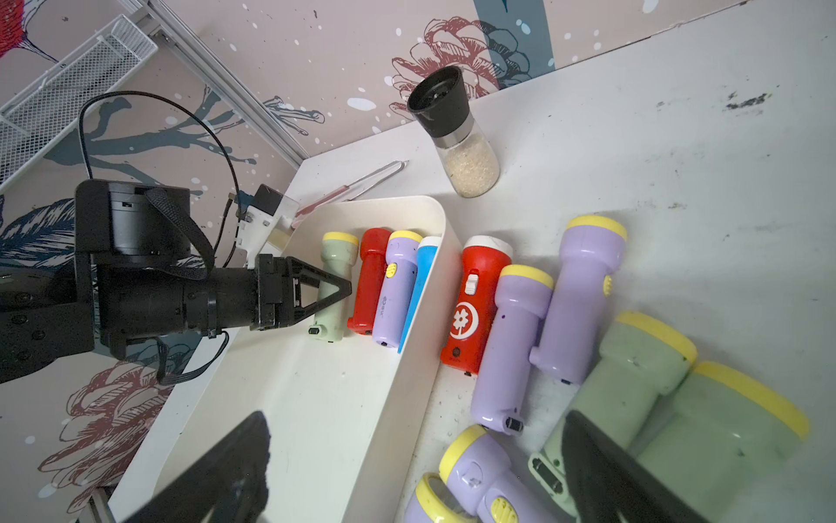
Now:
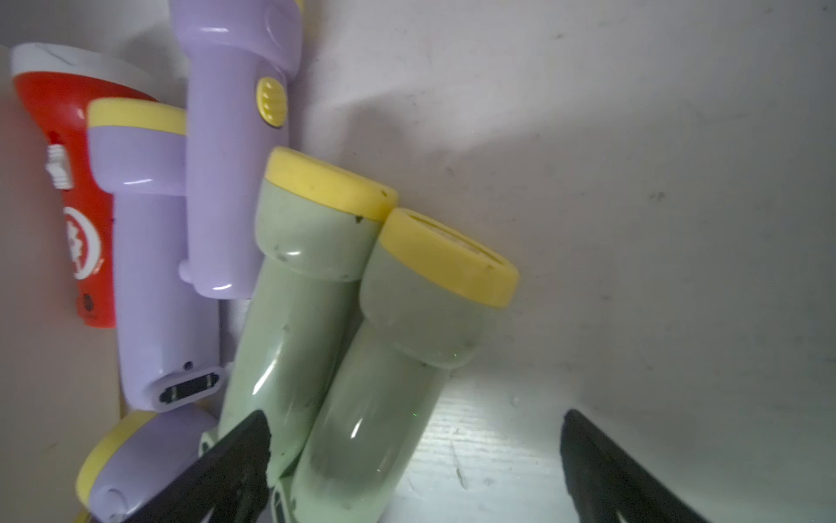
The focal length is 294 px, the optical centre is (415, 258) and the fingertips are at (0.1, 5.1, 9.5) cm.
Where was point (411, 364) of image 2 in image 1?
[729, 450]
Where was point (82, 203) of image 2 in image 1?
[475, 303]
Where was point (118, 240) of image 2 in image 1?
[496, 327]
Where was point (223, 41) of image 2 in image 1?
[594, 257]
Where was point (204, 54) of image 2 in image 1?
[580, 259]
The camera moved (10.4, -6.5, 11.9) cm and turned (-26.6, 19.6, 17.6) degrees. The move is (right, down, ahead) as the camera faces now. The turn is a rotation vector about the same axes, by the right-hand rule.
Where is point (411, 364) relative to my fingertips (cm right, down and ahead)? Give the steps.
Same point in image 1: (729, 450)
Lens distortion: small
Without the rotation = (729, 450) rotated by (26.6, -19.6, -17.6) degrees = (562, 214)
Shift in x = 562 − 411 = 151 px
Pixels from centre = 562 − 415 = 147 px
Depth = (focal length × move right − pixels from centre × move ahead) ÷ shift = (294 × 10.4 − 147 × 11.9) ÷ 151 = (3057.6 − 1749.3) ÷ 151 = 1308.3 ÷ 151 = 8.7 cm
Right of the camera ≈ -0.1 cm
Down from the camera ≈ 2.9 cm
Offset = (right, down, depth) − fingertips = (-0.1, 2.9, 8.7) − (0.1, 5.1, 9.5) = (-0.2, -2.2, -0.8) cm
Between the fingers? no
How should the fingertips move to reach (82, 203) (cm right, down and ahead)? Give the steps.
Same point in image 1: (475, 303)
Lens distortion: small
Without the rotation = (475, 303) rotated by (26.6, -19.6, -17.6) degrees = (363, 159)
Shift in x = 363 − 82 = 281 px
Pixels from centre = 363 − 415 = -52 px
Depth = (focal length × move right − pixels from centre × move ahead) ÷ shift = (294 × 10.4 − (-52) × 11.9) ÷ 281 = (3057.6 − (-618.8)) ÷ 281 = 3676.4 ÷ 281 = 13.1 cm
Right of the camera ≈ -14.9 cm
Down from the camera ≈ -2.3 cm
Offset = (right, down, depth) − fingertips = (-14.9, -2.3, 13.1) − (0.1, 5.1, 9.5) = (-15.0, -7.4, 3.6) cm
Between the fingers? no
